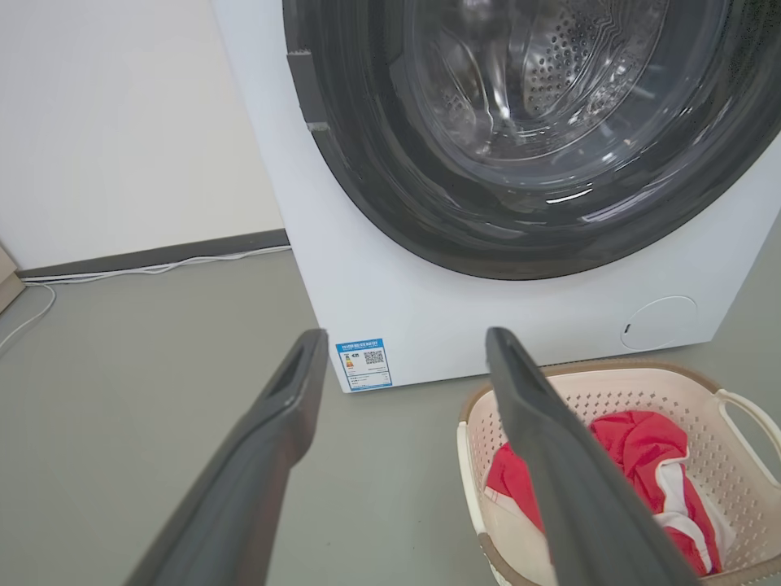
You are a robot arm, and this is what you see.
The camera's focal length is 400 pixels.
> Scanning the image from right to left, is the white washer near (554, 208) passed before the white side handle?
No
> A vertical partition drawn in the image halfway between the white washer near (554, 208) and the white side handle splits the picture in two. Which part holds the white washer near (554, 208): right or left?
Left
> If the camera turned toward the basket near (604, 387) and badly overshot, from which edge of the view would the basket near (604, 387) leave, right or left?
Left
